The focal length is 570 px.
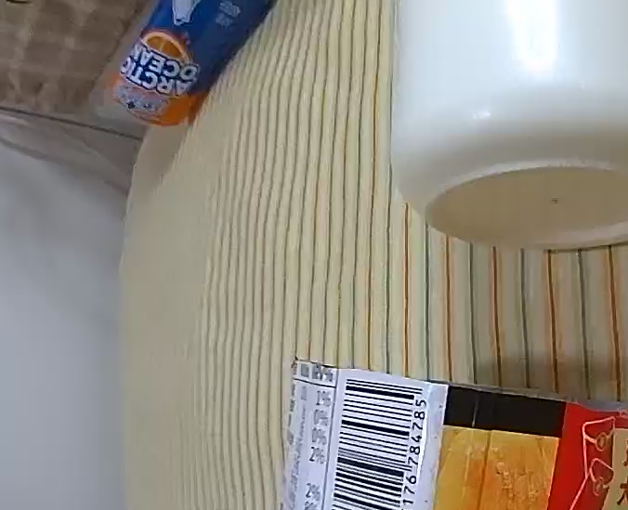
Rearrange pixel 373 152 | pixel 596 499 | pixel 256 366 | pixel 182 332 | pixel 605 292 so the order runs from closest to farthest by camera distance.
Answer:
pixel 596 499 < pixel 605 292 < pixel 373 152 < pixel 256 366 < pixel 182 332

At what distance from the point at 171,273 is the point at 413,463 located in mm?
311

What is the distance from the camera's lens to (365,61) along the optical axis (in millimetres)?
243

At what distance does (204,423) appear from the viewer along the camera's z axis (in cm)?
29.8

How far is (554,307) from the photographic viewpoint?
0.144 m

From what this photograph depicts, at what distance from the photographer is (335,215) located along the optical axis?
23.5 centimetres

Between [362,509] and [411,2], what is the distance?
101 mm

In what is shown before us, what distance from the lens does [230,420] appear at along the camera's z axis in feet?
0.896

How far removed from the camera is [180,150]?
40.2 centimetres

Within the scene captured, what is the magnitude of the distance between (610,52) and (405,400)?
0.223 feet

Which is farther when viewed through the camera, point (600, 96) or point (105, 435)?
point (105, 435)

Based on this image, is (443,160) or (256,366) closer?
(443,160)

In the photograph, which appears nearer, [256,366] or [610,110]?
[610,110]

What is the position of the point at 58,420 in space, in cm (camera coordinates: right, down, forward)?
(-22.8, 12.8, 44.7)

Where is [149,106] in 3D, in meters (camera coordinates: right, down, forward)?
(-0.114, -0.102, 0.369)

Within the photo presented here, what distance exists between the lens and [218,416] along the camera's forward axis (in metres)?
0.285

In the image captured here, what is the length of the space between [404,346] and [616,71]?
0.123 meters

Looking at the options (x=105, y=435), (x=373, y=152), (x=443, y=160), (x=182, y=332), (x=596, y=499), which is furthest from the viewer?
(x=105, y=435)

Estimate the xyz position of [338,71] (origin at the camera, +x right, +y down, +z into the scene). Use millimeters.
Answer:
(8, -86, 259)

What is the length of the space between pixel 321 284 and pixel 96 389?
33.2cm

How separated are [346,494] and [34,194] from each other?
1.640 ft

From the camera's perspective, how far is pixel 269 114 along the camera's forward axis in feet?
0.990

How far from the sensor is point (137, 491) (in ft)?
1.267
